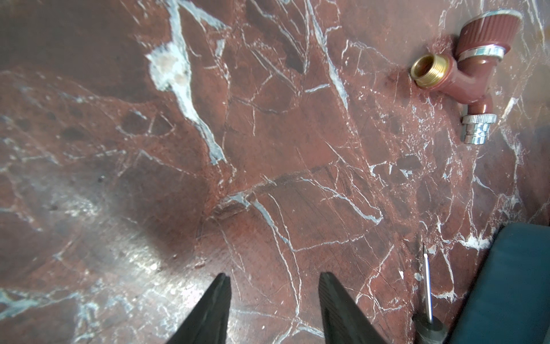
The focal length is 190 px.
The forward offset of the screwdriver at (430,327) from the gripper's fingertips along the gripper's pointing direction is 4.0 cm.
The forward offset of the brown tap fitting from the gripper's fingertips along the gripper's pointing direction is 11.9 cm.
Lining my fingers up with the screwdriver at (430,327) takes a sideways move of 15.2 cm to the right.
Laterally, the brown tap fitting lies away from the gripper tips by 16.2 cm to the right.
